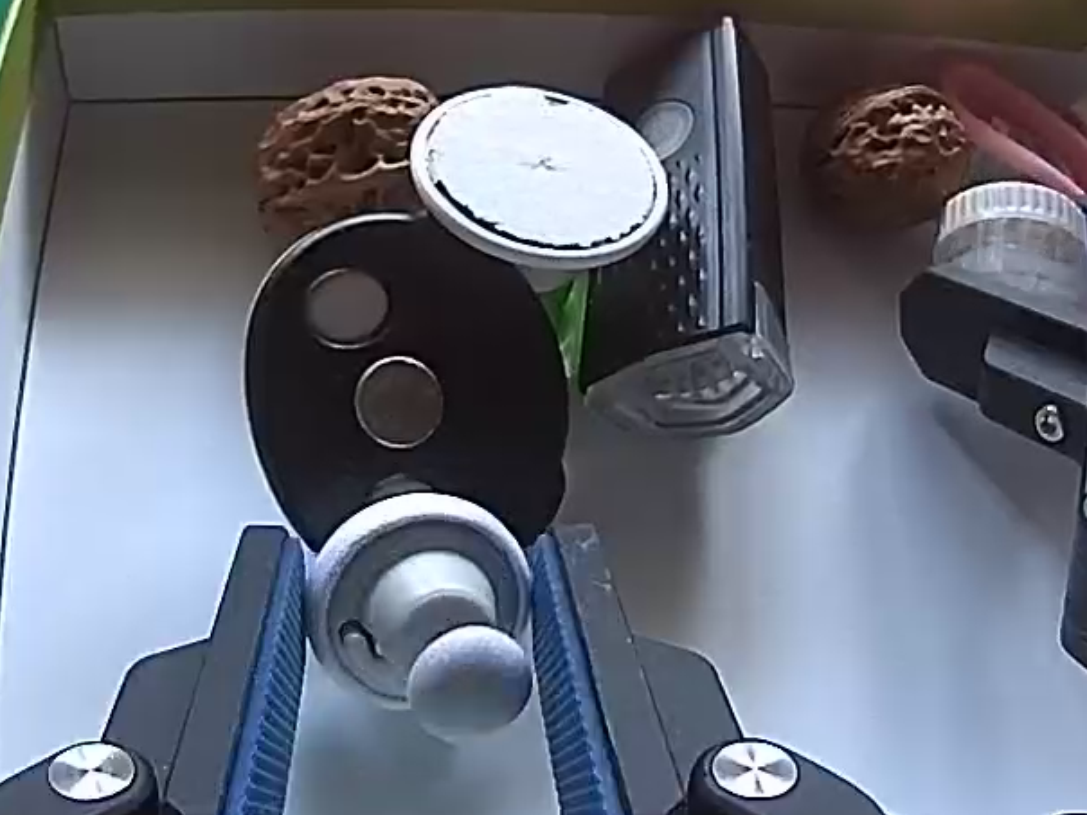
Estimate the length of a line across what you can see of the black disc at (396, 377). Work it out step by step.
Actual size ~ 3.8 cm
Opposite edges: (247, 379), (564, 376)
Size in pixels = sqrt((564 - 247)**2 + (379 - 376)**2) = 317 px
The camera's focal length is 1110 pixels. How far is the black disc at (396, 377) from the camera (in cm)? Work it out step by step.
Distance = focal length * actual size / size in pixels = 1110 * 3.8 / 317 = 13.3 cm
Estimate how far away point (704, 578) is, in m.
0.143
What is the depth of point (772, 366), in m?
0.137
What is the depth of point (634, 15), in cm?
18.1
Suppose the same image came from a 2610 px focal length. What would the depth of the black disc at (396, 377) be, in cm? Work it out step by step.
Distance = focal length * actual size / size in pixels = 2610 * 3.8 / 317 = 31.3 cm
